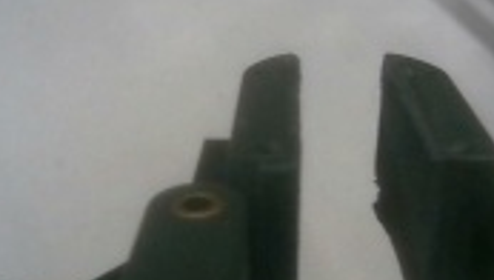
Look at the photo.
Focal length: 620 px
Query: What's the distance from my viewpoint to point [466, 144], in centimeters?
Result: Around 7.5 cm.
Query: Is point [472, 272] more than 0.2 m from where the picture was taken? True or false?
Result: false
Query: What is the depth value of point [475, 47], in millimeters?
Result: It's roughly 191 mm from the lens.
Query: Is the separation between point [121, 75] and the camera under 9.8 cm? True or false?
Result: false
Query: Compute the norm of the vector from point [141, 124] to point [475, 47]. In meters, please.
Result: I get 0.111 m.
